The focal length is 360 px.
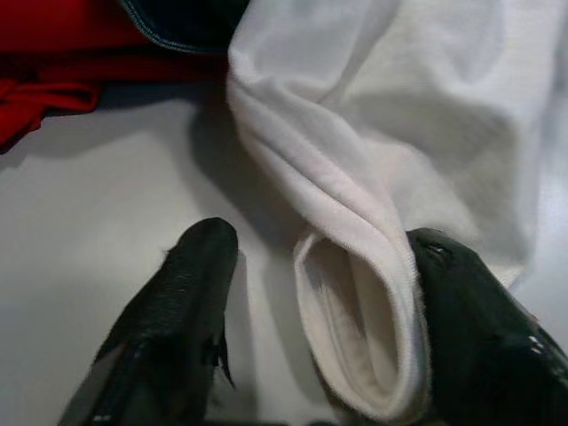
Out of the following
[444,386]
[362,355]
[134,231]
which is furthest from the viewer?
[134,231]

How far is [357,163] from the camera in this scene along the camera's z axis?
0.291 feet

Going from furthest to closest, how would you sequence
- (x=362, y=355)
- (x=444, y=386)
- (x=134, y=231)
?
(x=134, y=231), (x=362, y=355), (x=444, y=386)

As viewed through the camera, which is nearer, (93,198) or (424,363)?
(424,363)

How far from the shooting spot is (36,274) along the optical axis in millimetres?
105

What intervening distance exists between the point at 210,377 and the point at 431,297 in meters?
0.047

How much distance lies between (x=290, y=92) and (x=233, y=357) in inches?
2.75

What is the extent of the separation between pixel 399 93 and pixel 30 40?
12.2cm

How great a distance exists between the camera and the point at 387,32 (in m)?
0.106

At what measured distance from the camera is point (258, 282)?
0.335 feet

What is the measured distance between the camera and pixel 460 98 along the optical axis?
0.099 metres

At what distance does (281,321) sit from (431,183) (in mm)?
57

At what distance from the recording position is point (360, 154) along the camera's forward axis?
0.090 meters

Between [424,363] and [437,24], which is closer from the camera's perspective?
[424,363]

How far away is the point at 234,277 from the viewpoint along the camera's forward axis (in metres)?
0.104

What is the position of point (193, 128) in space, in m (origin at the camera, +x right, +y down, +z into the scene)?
(-0.035, -0.034, 0.135)

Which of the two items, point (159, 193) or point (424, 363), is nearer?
point (424, 363)

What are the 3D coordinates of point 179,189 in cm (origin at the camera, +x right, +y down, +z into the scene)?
(-3.5, -0.9, 12.1)

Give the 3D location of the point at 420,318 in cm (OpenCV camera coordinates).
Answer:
(2.9, 2.2, 7.7)

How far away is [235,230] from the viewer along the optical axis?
0.103 m

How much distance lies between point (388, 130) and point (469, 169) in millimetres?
25

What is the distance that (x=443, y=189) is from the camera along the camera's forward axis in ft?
0.327

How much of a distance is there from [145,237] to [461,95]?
0.336 ft
